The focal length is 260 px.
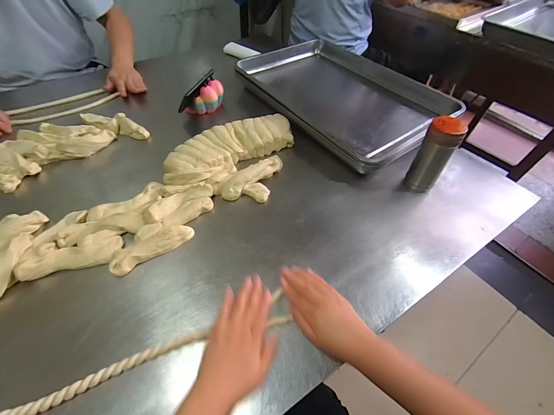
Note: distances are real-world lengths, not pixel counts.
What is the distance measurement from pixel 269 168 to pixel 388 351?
0.406m

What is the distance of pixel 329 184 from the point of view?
0.597 m

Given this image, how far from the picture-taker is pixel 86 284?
440 millimetres

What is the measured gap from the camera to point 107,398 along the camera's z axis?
0.340 meters

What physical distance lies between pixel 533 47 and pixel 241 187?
942mm

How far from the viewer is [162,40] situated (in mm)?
1411

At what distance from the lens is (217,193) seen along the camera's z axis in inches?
22.32

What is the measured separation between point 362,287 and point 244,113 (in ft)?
2.256

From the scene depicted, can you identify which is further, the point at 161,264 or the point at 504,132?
the point at 504,132

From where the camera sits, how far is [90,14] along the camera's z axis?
891 mm

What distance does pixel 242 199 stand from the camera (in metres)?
0.572

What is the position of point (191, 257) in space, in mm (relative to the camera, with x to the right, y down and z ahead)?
(-151, 88, 465)

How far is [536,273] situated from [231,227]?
1370mm

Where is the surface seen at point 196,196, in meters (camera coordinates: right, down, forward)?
(-0.165, -0.023, 0.543)

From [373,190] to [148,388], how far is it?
0.531 m

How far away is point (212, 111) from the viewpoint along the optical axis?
2.564 feet

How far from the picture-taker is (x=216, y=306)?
0.412 m

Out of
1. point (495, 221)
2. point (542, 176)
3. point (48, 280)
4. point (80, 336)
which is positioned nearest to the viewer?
point (80, 336)

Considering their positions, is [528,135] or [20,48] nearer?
[20,48]

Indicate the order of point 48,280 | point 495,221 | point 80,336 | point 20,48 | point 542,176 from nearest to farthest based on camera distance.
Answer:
point 80,336 < point 48,280 < point 495,221 < point 20,48 < point 542,176

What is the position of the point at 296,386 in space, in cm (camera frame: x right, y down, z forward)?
(2.6, 24.7, 36.6)

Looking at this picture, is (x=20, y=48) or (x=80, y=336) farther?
(x=20, y=48)

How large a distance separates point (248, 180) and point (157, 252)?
0.752 ft
